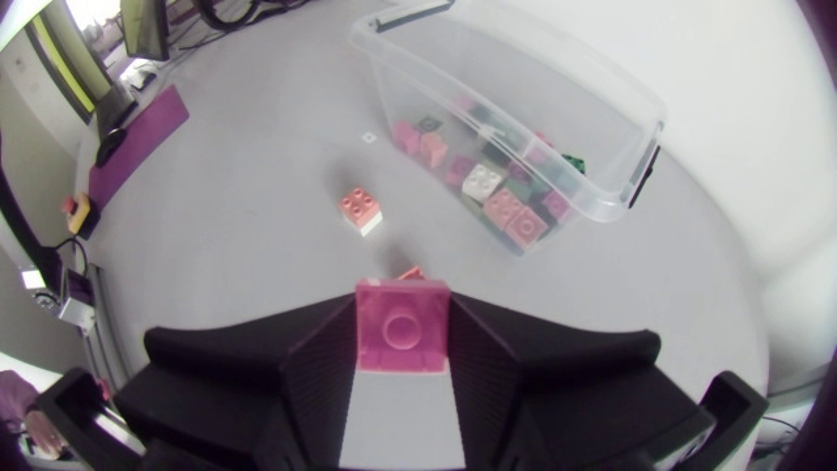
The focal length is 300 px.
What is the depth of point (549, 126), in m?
0.326
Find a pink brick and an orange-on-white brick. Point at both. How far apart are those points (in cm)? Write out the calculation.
Pink brick: pixel (402, 326), depth ≈ 9.6 cm
Orange-on-white brick: pixel (360, 208), depth ≈ 30.6 cm
Gap in the image plane ≈ 6.7 cm
Depth gap = 30.6 − 9.6 = 21.0 cm
Straight-line distance = √(gap in the image plane² + depth gap²) = √(6.7² + 21.0²) = 22.0 cm
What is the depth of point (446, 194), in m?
0.357
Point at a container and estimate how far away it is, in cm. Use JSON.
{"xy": [525, 66], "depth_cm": 30.1}
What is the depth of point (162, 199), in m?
0.376
